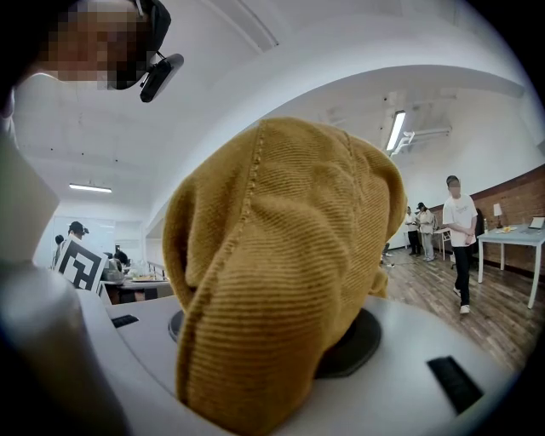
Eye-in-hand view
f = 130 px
pixel x=370, y=123 ↔ pixel x=370, y=124 distance (centimetres): 6
camera range to pixel x=391, y=248 (centimetres): 425
pixel x=347, y=112 → pixel x=391, y=248 length (centimetres): 540
pixel x=361, y=134 range from camera (centimetres): 243
pixel x=368, y=123 depth value (centimetres): 207
